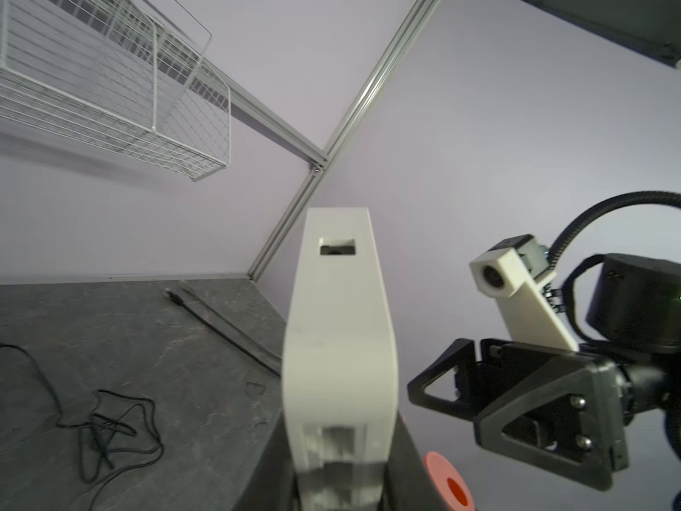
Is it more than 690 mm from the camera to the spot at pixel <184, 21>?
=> No
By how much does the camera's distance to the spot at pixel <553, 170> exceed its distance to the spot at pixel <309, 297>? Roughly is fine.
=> 576 mm
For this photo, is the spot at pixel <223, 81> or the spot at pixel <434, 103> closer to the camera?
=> The spot at pixel <223, 81>
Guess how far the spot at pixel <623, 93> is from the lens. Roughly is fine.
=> 601 mm
